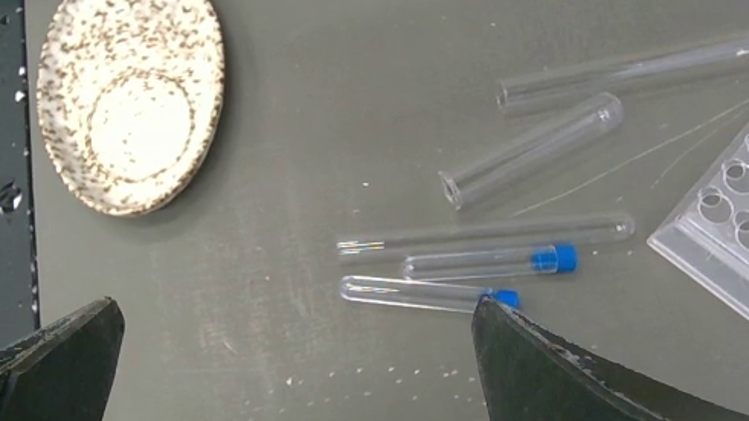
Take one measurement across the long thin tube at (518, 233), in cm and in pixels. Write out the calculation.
Physical span ≈ 15.3 cm
Opposite edges: (336, 249), (635, 224)
Apparent span = √((635 - 336)² + (249 - 224)²) = 300 px
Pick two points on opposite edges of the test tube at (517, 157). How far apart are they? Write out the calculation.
Physical span ≈ 10.5 cm
Opposite edges: (445, 194), (621, 106)
Apparent span = √((621 - 445)² + (194 - 106)²) = 197 px
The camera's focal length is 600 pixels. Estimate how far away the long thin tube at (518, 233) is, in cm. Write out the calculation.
Distance = focal length · physical span / apparent span = 600 · 15.3 / 300 = 30.6 cm
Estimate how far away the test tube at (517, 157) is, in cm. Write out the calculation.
Distance = focal length · physical span / apparent span = 600 · 10.5 / 197 = 32.0 cm
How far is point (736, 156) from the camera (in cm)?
27.2
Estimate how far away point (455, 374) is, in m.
0.29
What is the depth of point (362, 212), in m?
0.32
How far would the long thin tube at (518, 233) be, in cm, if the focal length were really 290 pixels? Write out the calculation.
Distance = focal length · physical span / apparent span = 290 · 15.3 / 300 = 14.8 cm
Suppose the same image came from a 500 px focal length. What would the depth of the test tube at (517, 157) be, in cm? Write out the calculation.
Distance = focal length · physical span / apparent span = 500 · 10.5 / 197 = 26.6 cm
